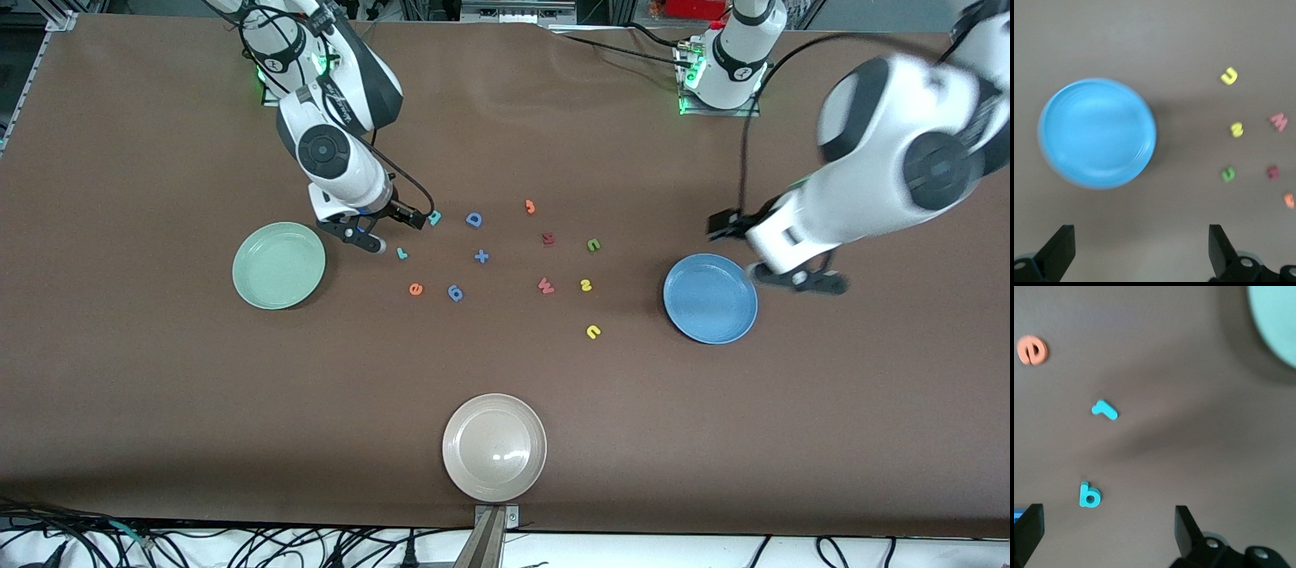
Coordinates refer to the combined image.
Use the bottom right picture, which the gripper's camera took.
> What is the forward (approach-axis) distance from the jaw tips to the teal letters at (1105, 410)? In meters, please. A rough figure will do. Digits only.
0.08
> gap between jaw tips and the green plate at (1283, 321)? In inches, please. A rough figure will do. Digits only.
9
